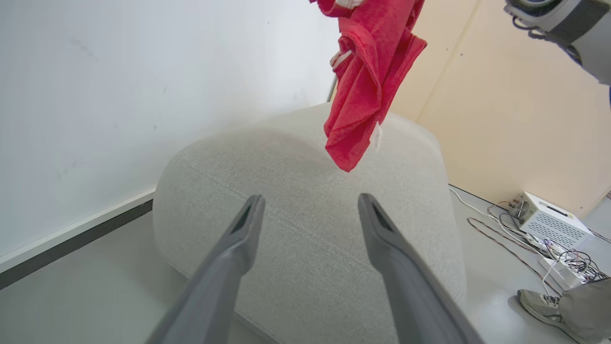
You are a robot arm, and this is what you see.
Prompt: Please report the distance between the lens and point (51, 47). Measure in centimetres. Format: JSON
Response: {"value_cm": 34.3}

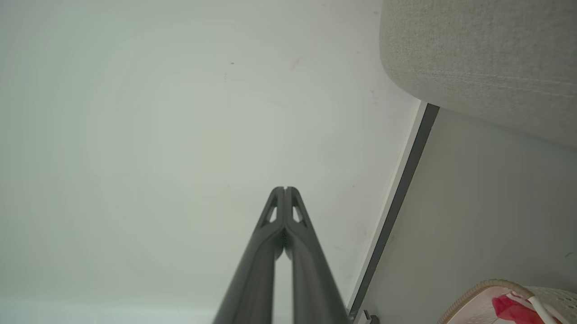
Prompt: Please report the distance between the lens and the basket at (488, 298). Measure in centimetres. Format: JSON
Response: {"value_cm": 35.6}

